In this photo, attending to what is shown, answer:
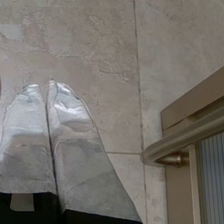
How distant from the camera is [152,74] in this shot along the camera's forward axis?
771 mm

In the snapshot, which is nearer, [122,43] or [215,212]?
[215,212]

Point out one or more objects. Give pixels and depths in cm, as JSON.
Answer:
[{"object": "floor", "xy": [58, 29], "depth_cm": 74.7}]

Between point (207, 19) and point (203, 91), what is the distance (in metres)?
0.299

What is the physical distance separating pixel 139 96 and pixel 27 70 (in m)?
0.223

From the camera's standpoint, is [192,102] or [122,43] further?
[122,43]

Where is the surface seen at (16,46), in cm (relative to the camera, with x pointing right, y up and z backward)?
(-18.8, 13.0, -71.3)

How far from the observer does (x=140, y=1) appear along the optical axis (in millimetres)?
806

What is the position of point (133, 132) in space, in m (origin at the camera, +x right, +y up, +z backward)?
(0.037, -0.038, -0.731)

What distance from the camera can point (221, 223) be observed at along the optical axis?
574mm

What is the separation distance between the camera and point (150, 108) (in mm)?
751

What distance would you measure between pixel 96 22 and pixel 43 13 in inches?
4.39

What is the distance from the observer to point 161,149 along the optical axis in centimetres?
57.2

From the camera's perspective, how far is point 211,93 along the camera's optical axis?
56.8 centimetres

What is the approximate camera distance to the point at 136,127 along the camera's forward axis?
2.411 feet

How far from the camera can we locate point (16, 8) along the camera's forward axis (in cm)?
73.4

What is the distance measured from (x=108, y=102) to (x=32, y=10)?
0.798 feet
